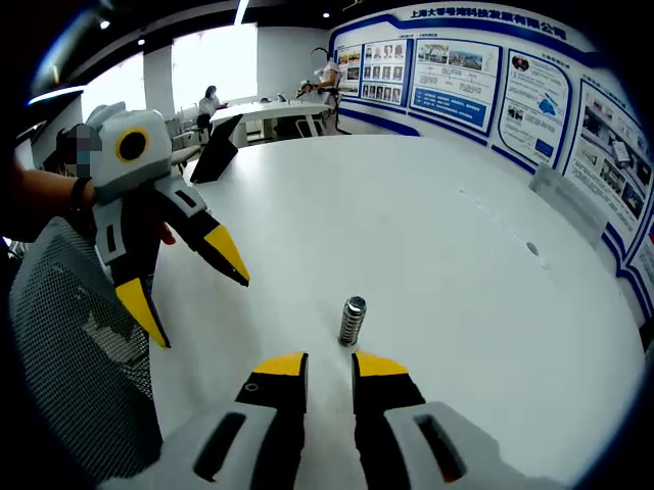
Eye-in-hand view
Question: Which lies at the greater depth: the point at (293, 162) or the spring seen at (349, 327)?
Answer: The point at (293, 162) is further.

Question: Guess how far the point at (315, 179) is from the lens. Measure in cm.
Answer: The depth is 40.5 centimeters.

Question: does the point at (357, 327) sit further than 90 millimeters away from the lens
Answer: yes

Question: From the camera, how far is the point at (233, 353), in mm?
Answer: About 157 millimeters from the camera.

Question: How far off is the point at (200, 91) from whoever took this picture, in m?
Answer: Roughly 2.653 meters from the viewpoint.

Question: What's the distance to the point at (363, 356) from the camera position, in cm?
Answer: It's roughly 10.0 centimeters from the lens.

